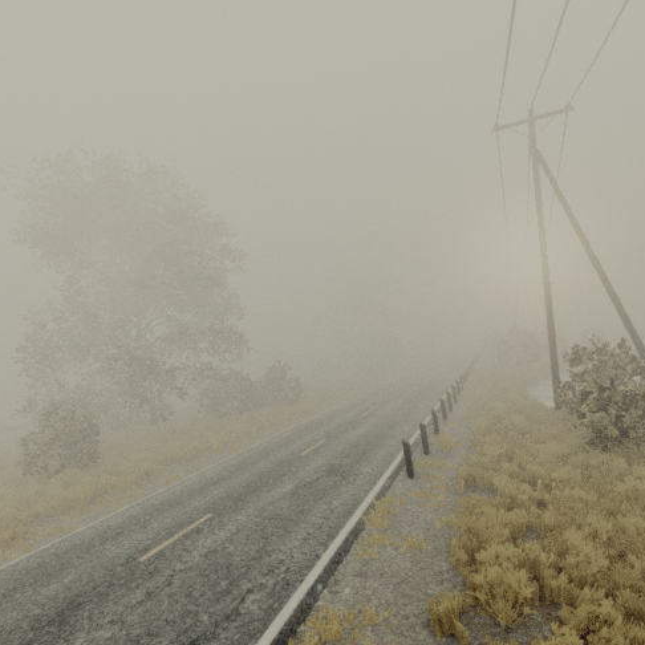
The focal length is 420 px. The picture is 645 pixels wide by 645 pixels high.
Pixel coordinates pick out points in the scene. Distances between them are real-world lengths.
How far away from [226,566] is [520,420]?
456 inches

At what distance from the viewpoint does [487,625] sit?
5253 mm

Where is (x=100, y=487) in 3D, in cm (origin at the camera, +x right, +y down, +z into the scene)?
(-784, 590, 1509)

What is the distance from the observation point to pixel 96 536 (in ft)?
32.9

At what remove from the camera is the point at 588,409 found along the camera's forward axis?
35.2 ft

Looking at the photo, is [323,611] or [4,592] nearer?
[323,611]

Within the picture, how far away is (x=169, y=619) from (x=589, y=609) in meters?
5.63

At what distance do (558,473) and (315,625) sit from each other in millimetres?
6607

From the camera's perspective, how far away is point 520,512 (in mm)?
7398

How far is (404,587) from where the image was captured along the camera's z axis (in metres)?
6.40

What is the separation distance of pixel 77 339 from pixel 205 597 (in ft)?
78.4

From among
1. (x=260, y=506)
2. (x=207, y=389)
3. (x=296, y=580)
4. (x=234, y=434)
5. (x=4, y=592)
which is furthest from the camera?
(x=207, y=389)

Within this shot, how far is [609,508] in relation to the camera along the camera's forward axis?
25.7 ft

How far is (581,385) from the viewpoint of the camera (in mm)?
12976

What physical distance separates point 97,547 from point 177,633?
462cm

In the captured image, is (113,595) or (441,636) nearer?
(441,636)

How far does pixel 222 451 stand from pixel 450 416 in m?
10.7

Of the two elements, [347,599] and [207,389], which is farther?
[207,389]

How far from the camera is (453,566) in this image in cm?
655

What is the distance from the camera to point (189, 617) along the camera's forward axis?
19.9 feet

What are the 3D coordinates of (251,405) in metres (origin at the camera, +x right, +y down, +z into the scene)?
(-5.34, 6.41, 32.22)

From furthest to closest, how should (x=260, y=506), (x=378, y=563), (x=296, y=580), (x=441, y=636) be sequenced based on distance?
(x=260, y=506) → (x=378, y=563) → (x=296, y=580) → (x=441, y=636)
